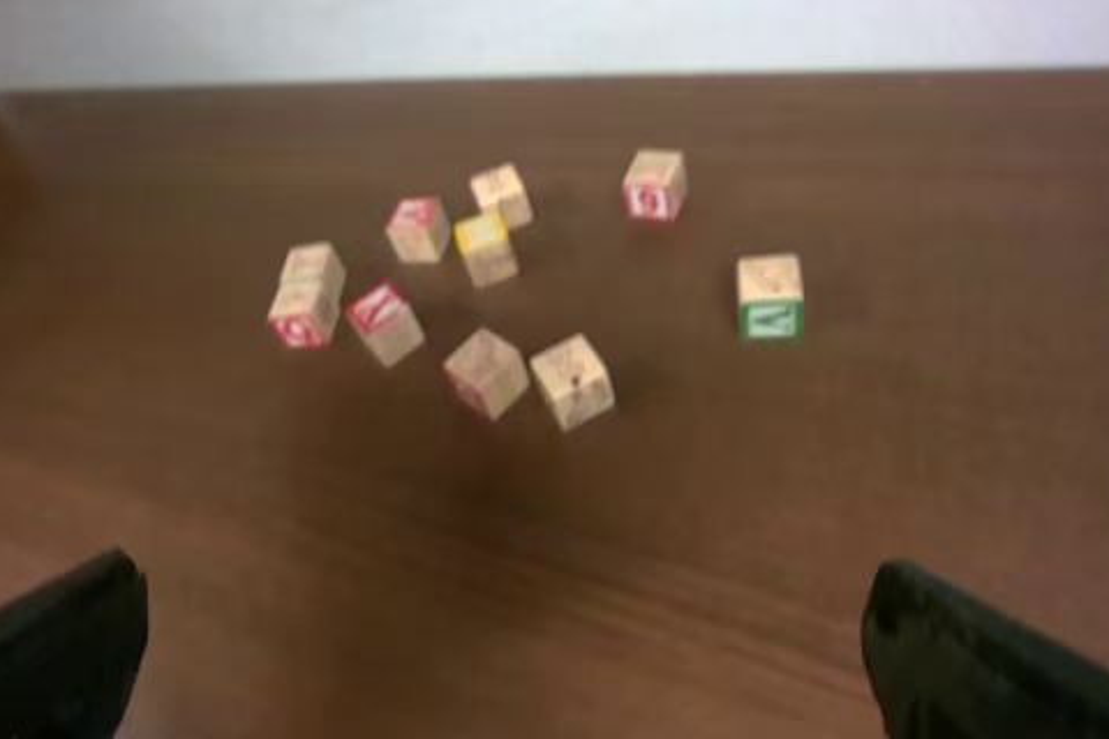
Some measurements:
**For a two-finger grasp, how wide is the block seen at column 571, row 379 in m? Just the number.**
0.033

